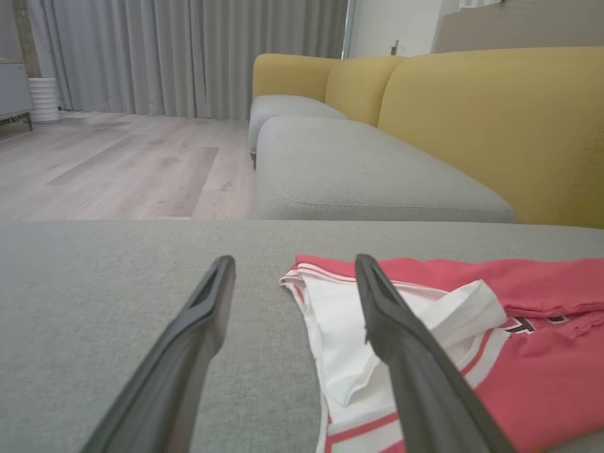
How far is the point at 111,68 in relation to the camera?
3053 millimetres

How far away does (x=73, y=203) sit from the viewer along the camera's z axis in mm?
1212

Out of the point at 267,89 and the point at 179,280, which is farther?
the point at 267,89

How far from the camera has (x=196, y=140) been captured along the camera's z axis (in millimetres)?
2374

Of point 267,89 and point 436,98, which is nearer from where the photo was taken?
point 436,98

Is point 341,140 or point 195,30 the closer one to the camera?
point 341,140

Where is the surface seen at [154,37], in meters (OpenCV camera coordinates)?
(-1.455, -1.869, 3.001)

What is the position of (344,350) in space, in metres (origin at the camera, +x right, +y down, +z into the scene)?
(0.026, 0.077, 0.187)

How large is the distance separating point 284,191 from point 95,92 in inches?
138.48

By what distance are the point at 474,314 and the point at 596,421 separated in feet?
0.281

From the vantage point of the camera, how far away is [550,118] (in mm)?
658

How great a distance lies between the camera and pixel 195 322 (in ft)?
0.238

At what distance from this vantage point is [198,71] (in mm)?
3190

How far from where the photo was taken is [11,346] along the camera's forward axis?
7.45 inches

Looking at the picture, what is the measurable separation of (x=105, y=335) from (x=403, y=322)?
21.5cm

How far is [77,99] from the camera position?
122.34 inches

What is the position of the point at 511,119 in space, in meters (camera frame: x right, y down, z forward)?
(0.511, -0.261, 0.760)

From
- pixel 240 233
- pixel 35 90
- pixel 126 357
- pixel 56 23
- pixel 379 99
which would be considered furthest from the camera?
pixel 56 23

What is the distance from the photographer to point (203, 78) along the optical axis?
127.04 inches

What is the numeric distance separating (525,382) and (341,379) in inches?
4.57

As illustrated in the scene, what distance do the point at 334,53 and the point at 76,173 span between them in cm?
279.0

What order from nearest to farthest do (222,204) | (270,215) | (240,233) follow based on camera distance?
(240,233)
(270,215)
(222,204)

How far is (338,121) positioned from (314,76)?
1.402m
